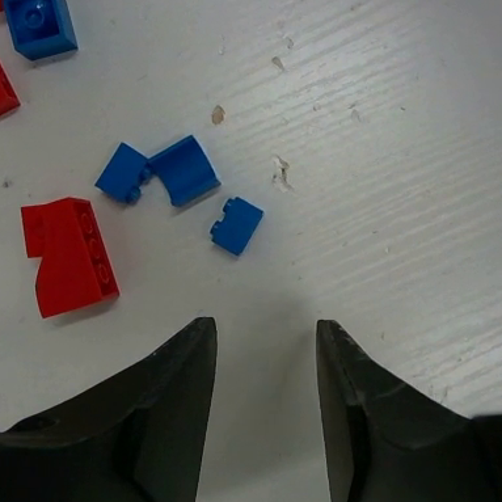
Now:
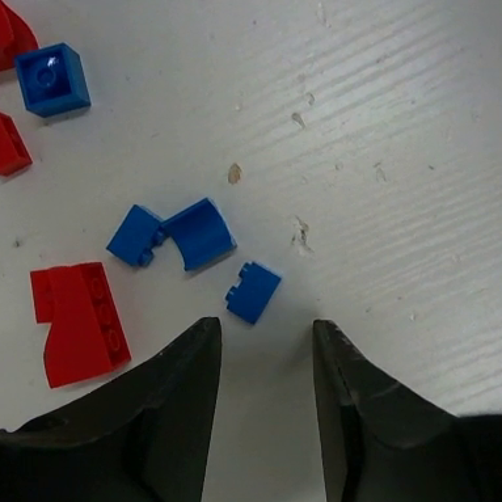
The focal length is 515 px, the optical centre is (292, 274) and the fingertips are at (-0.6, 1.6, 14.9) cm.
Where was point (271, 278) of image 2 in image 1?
[254, 213]
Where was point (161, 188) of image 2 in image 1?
[147, 128]
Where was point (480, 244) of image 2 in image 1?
[449, 180]
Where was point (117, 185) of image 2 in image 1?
[104, 126]
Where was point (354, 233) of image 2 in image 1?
[331, 171]
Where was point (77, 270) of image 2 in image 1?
[68, 204]
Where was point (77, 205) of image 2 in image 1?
[65, 145]
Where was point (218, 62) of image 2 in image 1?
[201, 7]
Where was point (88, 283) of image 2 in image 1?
[78, 217]
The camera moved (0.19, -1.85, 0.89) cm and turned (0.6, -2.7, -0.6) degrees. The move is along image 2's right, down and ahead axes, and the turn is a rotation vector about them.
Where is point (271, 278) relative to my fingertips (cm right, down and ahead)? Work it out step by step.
In image 1: (254, 213)
Lens distortion: small
Corrected for the turn = (254, 213) rotated by (-0.6, 2.7, 0.6) degrees = (279, 218)
Shift in y = 218 - 278 = -60 px
Pixels from centre = 218 - 274 = -56 px
Depth = (focal length × move down - pixels from centre × move ahead) / shift = (515 × (-1.85) - (-56) × 0.89) / (-60) = (-952.75 - (-49.84)) / (-60) = -902.91 / (-60) = 15.0 cm
Right of the camera = (x - centre x) × depth / focal length = (271 - 292) × 15.0 / 515 = -0.6 cm
Down from the camera = (y - centre y) × depth / focal length = (278 - 274) × 15.0 / 515 = 0.1 cm
Offset = (right, down, depth) - fingertips = (-0.6, 0.1, 15.0) - (-0.6, 1.6, 14.9) = (0.0, -1.5, 0.1) cm
Between the fingers? maybe
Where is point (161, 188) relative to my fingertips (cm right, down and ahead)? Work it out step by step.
In image 1: (147, 128)
Lens distortion: small
Corrected for the turn = (147, 128) rotated by (-0.6, 2.7, 0.6) degrees = (175, 134)
Shift in y = 134 - 188 = -54 px
Pixels from centre = 134 - 274 = -140 px
Depth = (focal length × move down - pixels from centre × move ahead) / shift = (515 × (-1.85) - (-140) × 0.89) / (-54) = (-952.75 - (-124.6)) / (-54) = -828.15 / (-54) = 15.3 cm
Right of the camera = (x - centre x) × depth / focal length = (161 - 292) × 15.3 / 515 = -3.9 cm
Down from the camera = (y - centre y) × depth / focal length = (188 - 274) × 15.3 / 515 = -2.6 cm
Offset = (right, down, depth) - fingertips = (-3.9, -2.6, 15.3) - (-0.6, 1.6, 14.9) = (-3.3, -4.2, 0.4) cm
Between the fingers? no
